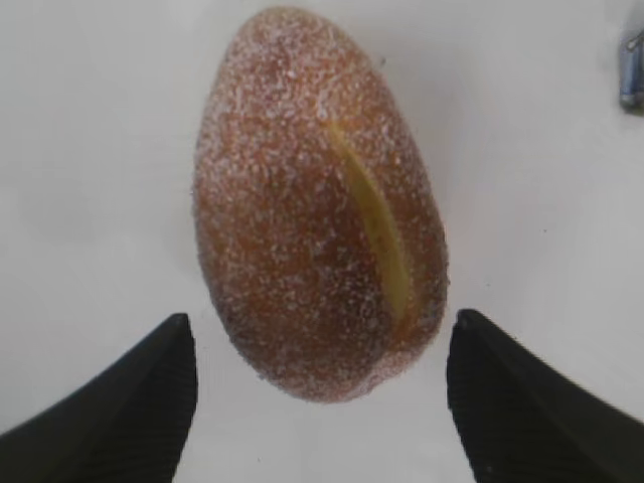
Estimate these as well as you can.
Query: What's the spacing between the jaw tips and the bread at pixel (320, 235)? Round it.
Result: Approximately 1 in
